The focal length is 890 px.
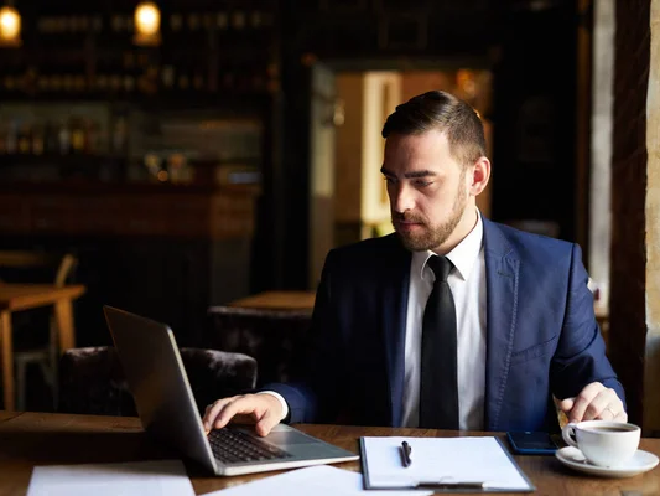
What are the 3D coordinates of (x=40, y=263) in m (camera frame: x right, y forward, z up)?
(-1.70, 5.21, -0.09)

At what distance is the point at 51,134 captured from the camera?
29.4 feet

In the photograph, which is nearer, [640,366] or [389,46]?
[640,366]

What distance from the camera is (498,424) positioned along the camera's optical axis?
6.08 feet

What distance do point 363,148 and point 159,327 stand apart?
10329mm

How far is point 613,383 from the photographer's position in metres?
1.81

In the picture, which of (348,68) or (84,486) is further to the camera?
(348,68)

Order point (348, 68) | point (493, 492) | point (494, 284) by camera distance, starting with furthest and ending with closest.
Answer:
point (348, 68), point (494, 284), point (493, 492)

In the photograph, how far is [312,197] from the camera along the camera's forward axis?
831 centimetres

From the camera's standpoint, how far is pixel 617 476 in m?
1.28

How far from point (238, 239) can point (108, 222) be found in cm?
111

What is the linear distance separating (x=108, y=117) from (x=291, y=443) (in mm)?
7804

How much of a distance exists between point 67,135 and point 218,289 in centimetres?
280

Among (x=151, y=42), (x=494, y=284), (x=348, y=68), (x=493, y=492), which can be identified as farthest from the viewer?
(x=348, y=68)

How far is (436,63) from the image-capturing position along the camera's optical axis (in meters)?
8.04

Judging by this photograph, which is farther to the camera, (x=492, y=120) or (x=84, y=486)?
(x=492, y=120)

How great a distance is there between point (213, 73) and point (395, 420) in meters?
6.97

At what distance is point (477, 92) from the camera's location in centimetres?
1044

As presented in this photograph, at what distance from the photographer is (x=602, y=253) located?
555 centimetres

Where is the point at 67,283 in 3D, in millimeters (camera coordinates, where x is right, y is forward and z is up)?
(-1976, 6665, -266)

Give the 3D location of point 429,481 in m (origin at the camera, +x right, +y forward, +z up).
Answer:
(0.14, 1.23, -0.33)

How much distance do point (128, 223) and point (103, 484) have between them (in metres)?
5.98

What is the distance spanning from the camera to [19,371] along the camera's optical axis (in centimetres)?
478
